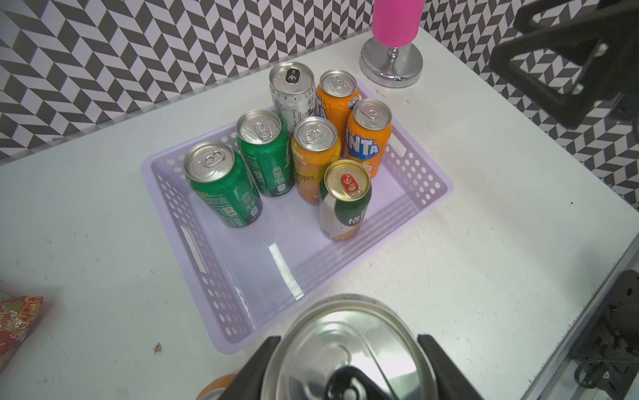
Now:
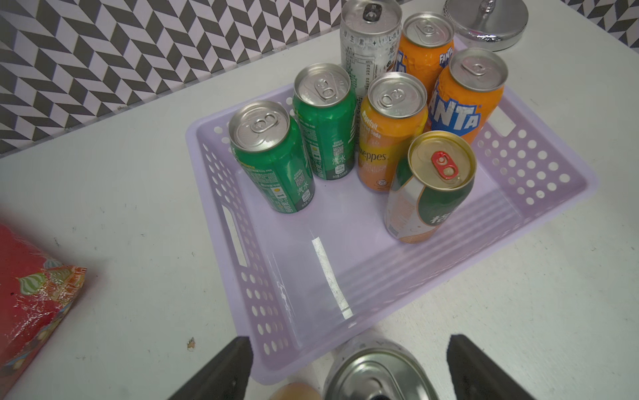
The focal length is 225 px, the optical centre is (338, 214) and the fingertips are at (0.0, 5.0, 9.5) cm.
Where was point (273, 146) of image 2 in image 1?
[222, 177]
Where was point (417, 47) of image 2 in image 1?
[330, 96]
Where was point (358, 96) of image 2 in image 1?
[289, 133]
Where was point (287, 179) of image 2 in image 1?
[236, 200]
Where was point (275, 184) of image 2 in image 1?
[226, 205]
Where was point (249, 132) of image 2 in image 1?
[201, 167]
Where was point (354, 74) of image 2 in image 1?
[284, 117]
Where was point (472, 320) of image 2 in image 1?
[389, 292]
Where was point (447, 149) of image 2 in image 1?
[351, 172]
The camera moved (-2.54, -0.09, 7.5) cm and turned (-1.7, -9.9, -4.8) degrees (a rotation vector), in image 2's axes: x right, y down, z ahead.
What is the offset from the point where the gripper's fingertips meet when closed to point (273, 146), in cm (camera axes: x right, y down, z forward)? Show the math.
In image 1: (222, 177)
Lens distortion: small
Without the rotation = (222, 177) rotated by (1.7, 9.9, 4.8) degrees = (271, 165)
Shift in y = 165 − 146 = 19 px
Pixels from centre = 165 − 214 = -49 px
Depth = (focal length × move down − pixels from centre × move ahead) / shift = (225 × (-0.09) − (-49) × 7.5) / 19 = (-20.25 − (-367.5)) / 19 = 347.25 / 19 = 18.3 cm
Right of the camera ≈ -5.4 cm
Down from the camera ≈ -5.2 cm
Offset = (right, down, depth) − fingertips = (-5.4, -5.2, 18.3) − (0.0, 5.0, 9.5) = (-5.4, -10.2, 8.8) cm
Would the fingertips close on that exact spot? no
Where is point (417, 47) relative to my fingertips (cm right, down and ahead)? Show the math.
In image 1: (330, 96)
Lens distortion: small
Without the rotation = (330, 96) rotated by (1.7, 9.9, 4.8) degrees = (380, 87)
Shift in y = 87 − 47 = 40 px
Pixels from centre = 87 − 214 = -127 px
Depth = (focal length × move down − pixels from centre × move ahead) / shift = (225 × (-0.09) − (-127) × 7.5) / 40 = (-20.25 − (-952.5)) / 40 = 932.25 / 40 = 23.3 cm
Right of the camera ≈ 8.1 cm
Down from the camera ≈ -16.4 cm
Offset = (right, down, depth) − fingertips = (8.1, -16.4, 23.3) − (0.0, 5.0, 9.5) = (8.1, -21.4, 13.8) cm
Would the fingertips close on that exact spot? no
